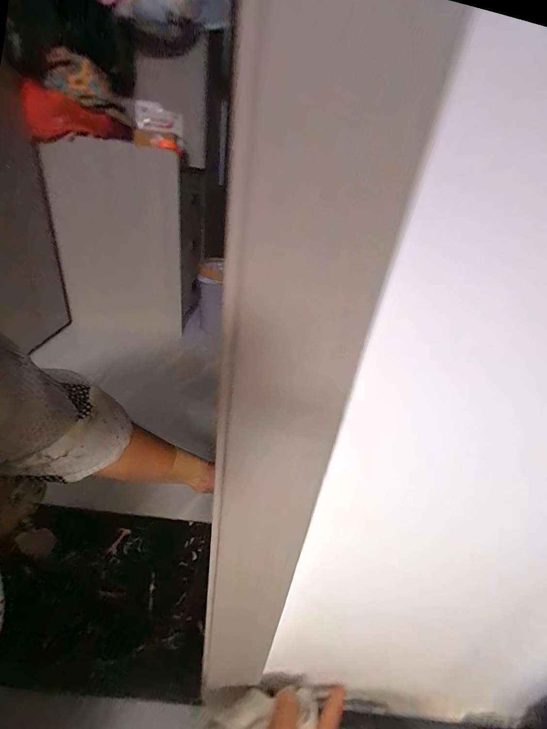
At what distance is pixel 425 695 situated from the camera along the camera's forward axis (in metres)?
0.389

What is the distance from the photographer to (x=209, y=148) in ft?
4.353

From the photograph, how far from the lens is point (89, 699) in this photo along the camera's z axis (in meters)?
0.438

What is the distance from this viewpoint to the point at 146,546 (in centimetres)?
62.0

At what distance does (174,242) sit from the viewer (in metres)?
1.288

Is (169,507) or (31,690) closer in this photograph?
(31,690)

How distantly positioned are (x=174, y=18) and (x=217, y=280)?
0.836m

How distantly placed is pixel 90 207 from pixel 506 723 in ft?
5.386

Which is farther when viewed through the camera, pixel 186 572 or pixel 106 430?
pixel 186 572

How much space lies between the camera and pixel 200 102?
1179 millimetres

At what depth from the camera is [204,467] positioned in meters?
0.513

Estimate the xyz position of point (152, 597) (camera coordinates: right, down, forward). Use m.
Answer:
(-0.214, 0.412, 0.552)

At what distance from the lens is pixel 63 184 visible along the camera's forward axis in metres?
1.133

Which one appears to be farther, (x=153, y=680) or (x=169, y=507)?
(x=169, y=507)

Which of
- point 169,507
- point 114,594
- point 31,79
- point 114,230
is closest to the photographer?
point 114,594

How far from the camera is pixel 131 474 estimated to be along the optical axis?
1.429 feet

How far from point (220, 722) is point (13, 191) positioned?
1.514m

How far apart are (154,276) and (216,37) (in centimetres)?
80.8

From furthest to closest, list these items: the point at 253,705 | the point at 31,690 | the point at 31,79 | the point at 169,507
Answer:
the point at 31,79, the point at 169,507, the point at 31,690, the point at 253,705

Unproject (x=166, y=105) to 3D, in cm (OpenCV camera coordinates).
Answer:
(-43.3, -104.4, 125.9)

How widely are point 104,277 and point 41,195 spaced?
0.335 meters

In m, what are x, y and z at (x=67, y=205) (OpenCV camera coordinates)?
(-0.770, -0.594, 1.170)

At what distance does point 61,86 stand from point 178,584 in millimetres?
1370
